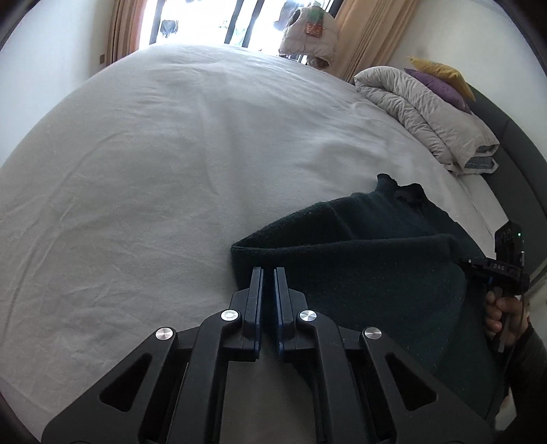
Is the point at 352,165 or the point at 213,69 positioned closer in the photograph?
the point at 352,165

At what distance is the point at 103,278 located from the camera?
9.3 centimetres

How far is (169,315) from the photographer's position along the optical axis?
10.1 centimetres

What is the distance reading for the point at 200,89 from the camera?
0.289 m

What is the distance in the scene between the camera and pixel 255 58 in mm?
686

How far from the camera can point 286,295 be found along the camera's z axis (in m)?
0.089

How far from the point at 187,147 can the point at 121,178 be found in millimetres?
74

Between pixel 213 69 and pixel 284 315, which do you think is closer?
pixel 284 315

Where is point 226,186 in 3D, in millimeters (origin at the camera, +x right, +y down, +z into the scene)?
(-36, -28, 174)

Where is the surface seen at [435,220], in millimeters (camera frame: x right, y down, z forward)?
(287, 0, 277)

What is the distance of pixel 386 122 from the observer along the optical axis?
2.254ft

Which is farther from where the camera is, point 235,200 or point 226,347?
point 235,200

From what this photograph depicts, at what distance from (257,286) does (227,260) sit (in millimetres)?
47

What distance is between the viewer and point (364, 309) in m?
0.133

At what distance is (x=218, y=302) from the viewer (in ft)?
0.385

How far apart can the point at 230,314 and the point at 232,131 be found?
0.215 meters

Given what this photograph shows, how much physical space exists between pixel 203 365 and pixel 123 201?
130 millimetres

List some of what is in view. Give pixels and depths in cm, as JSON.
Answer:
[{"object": "white bed", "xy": [171, 154], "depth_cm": 17.3}]
